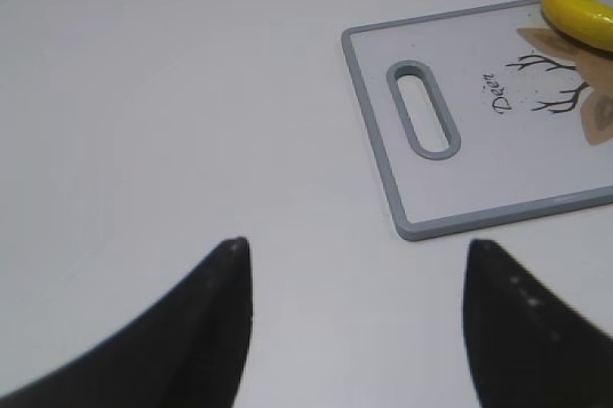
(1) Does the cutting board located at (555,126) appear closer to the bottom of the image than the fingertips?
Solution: no
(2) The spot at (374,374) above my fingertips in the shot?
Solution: no
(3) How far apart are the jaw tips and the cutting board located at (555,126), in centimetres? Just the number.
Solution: 35.9
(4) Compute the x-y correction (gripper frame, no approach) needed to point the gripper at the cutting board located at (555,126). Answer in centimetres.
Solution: right: 15.9 / down: 7.8
